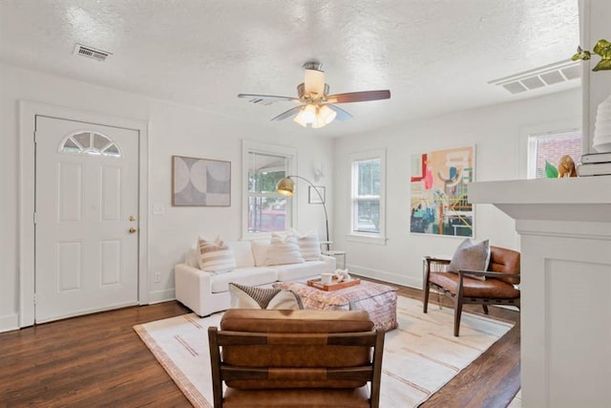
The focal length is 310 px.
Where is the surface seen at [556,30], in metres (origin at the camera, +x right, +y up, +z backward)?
(1.81, 1.25, -2.27)

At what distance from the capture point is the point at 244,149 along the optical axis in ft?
15.6

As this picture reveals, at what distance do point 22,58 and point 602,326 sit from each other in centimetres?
425

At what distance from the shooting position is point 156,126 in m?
3.95

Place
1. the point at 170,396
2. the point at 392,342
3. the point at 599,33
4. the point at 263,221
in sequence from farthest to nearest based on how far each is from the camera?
the point at 263,221
the point at 392,342
the point at 170,396
the point at 599,33

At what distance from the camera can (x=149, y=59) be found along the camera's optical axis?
2818 millimetres

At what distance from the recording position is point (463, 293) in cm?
297

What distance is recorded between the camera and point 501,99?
3.77 meters

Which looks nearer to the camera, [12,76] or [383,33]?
[383,33]

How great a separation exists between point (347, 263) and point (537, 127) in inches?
137

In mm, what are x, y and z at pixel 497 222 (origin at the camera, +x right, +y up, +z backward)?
(2412, -227, -3939)

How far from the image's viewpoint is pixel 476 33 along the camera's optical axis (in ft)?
7.67

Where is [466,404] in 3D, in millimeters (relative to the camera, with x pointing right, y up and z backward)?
(1014, -1264, -1980)

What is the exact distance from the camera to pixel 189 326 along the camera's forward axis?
3158 mm

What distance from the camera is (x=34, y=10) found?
2102mm

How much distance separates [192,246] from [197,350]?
5.96 feet

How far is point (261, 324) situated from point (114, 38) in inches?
98.4

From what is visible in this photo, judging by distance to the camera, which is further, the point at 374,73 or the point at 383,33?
the point at 374,73

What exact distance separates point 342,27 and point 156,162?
9.32 feet

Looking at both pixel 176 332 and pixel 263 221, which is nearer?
pixel 176 332

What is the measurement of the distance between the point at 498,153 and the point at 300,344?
3.85 meters

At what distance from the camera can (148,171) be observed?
12.7ft

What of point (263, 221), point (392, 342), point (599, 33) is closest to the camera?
point (599, 33)
